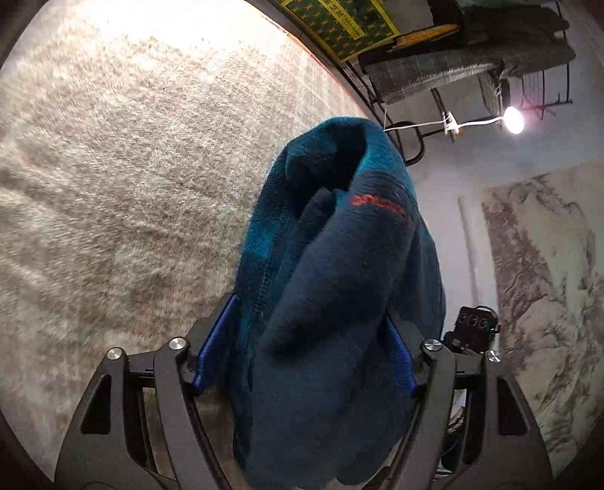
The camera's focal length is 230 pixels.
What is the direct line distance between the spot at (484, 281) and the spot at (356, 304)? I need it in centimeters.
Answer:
147
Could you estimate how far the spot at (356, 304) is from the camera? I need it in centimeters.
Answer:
10
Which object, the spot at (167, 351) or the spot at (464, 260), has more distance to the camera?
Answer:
spot at (464, 260)
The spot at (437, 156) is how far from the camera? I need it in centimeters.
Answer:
154
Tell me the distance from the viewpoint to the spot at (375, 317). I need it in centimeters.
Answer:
10
